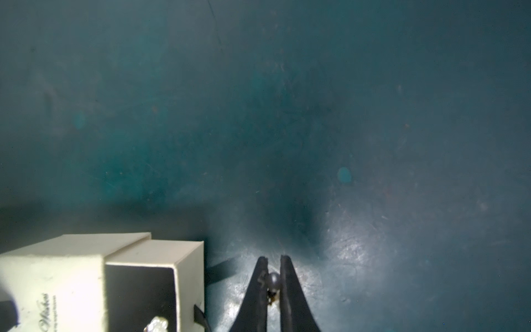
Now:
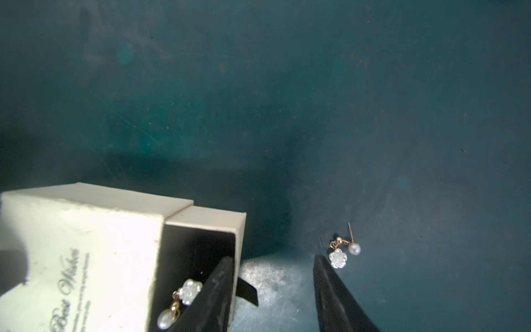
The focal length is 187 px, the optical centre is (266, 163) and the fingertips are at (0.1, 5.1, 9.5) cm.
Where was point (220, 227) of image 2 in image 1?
[160, 264]
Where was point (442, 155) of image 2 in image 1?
[383, 137]
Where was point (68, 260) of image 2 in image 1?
[42, 303]
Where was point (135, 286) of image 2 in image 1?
[90, 318]
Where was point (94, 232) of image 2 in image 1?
[55, 278]
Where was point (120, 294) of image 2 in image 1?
[81, 327]
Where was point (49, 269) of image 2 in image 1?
[32, 313]
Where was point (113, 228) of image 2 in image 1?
[68, 272]
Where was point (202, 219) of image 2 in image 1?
[152, 255]
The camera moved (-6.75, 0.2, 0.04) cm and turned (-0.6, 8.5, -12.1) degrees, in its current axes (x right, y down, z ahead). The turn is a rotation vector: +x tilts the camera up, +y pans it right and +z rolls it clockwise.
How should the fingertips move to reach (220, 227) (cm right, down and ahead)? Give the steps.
In image 1: (160, 264)
Lens distortion: small
Corrected for the turn = (160, 264) rotated by (0.6, -8.5, 12.1) degrees = (99, 243)
Disparity in x = 99 − 220 = -121 px
Pixels from centre = 99 − 266 = -167 px
Depth = (focal length × move right − pixels from centre × move ahead) / disparity = (187 × (-6.75) − (-167) × 0.04) / (-121) = (-1262.25 − (-6.68)) / (-121) = -1255.57 / (-121) = 10.4 cm
Right of the camera ≈ -2.5 cm
Down from the camera ≈ 3.3 cm
Offset = (right, down, depth) − fingertips = (-2.5, 3.3, 10.4) − (0.1, 5.1, 9.5) = (-2.6, -1.8, 0.9) cm
Between the fingers? maybe
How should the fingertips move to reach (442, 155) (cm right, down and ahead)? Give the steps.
In image 1: (383, 137)
Lens distortion: small
Corrected for the turn = (383, 137) rotated by (0.6, -8.5, 12.1) degrees = (350, 158)
Disparity in x = 350 − 442 = -92 px
Pixels from centre = 350 − 266 = 84 px
Depth = (focal length × move right − pixels from centre × move ahead) / disparity = (187 × (-6.75) − 84 × 0.04) / (-92) = (-1262.25 − 3.36) / (-92) = -1265.61 / (-92) = 13.8 cm
Right of the camera = (x − centre x) × depth / focal length = (442 − 266) × 13.8 / 187 = 13.0 cm
Down from the camera = (y − centre y) × depth / focal length = (155 − 163) × 13.8 / 187 = -0.6 cm
Offset = (right, down, depth) − fingertips = (13.0, -0.6, 13.8) − (0.1, 5.1, 9.5) = (12.9, -5.7, 4.3) cm
Between the fingers? no
